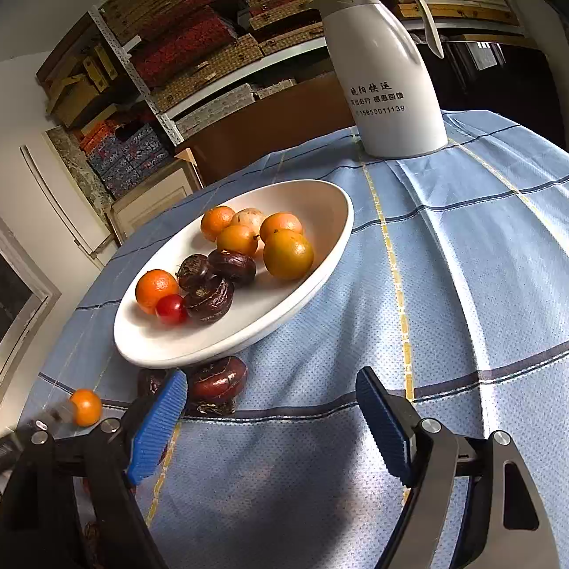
Scanning the picture right to left like Arabic text, which would you reach first, the white thermos jug or the wrinkled dark fruit at [237, 267]?
the white thermos jug

On which side should I place a label so it sits over the white thermos jug, right or left?
right

If you read the image row by row starting at the top edge, which of the white thermos jug or the wrinkled dark fruit at [237, 267] comes up first?
the white thermos jug

